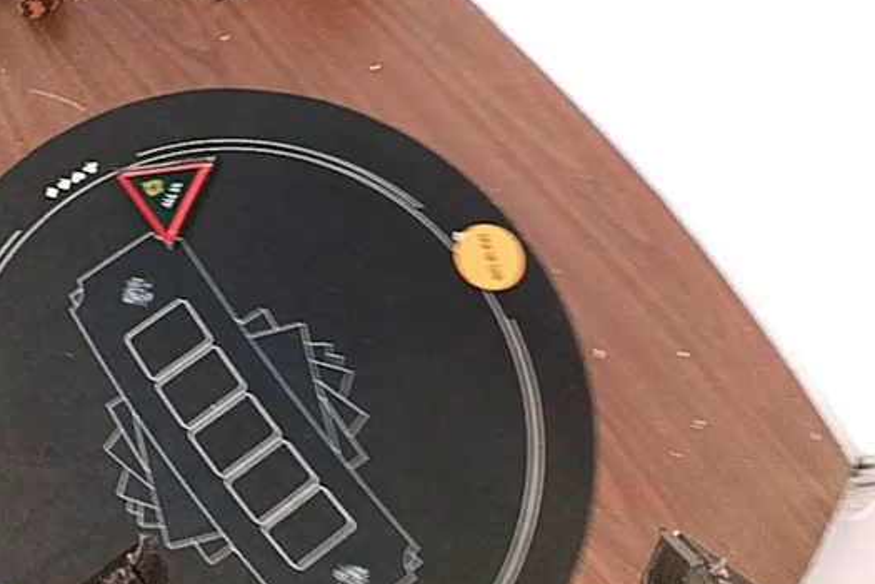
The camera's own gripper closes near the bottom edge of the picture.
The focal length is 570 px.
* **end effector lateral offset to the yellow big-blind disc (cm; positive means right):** 5.6
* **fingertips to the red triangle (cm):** 31.5
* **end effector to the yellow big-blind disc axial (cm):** 30.8
